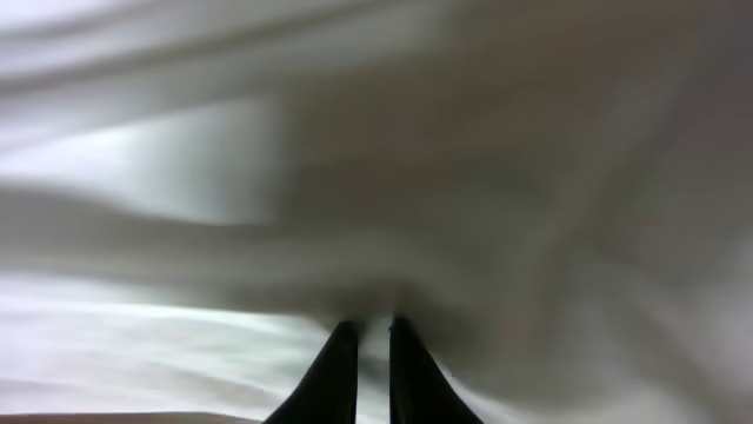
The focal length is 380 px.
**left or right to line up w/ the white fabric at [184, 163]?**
Pretty sure it's left.

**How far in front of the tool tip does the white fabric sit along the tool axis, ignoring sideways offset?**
Around 0.8 centimeters to go.

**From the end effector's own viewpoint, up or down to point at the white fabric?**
It has to go up to point at the white fabric.

